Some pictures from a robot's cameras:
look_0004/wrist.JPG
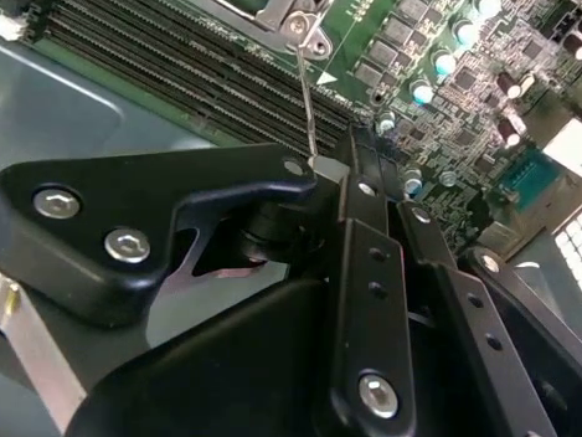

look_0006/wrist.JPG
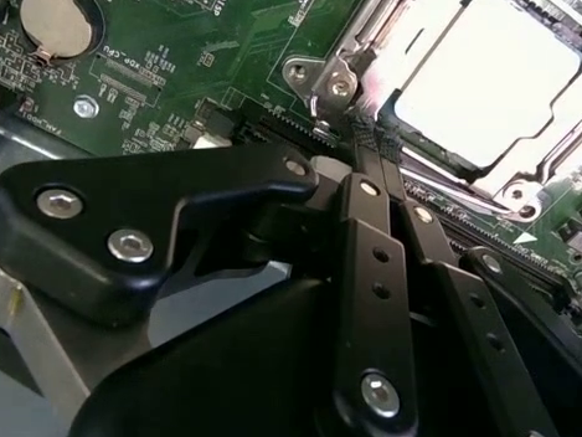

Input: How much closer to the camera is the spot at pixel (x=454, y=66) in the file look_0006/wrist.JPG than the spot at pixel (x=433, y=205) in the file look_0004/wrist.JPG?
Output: 10.0 cm
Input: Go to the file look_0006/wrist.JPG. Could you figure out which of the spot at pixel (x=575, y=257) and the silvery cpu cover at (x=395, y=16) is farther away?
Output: the spot at pixel (x=575, y=257)
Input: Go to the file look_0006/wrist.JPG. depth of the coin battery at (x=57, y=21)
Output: 13.9 cm
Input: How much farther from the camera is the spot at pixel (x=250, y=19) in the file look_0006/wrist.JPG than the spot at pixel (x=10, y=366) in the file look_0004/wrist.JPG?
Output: 5.5 cm
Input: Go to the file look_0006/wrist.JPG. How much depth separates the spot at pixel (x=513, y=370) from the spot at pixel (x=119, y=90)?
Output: 8.0 cm
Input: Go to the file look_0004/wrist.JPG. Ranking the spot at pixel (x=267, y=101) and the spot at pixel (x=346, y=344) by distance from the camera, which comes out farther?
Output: the spot at pixel (x=267, y=101)
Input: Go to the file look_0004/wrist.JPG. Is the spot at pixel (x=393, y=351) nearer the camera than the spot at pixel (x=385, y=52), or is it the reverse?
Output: the spot at pixel (x=393, y=351)
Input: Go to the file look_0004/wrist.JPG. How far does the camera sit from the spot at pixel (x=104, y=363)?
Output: 6.9 cm
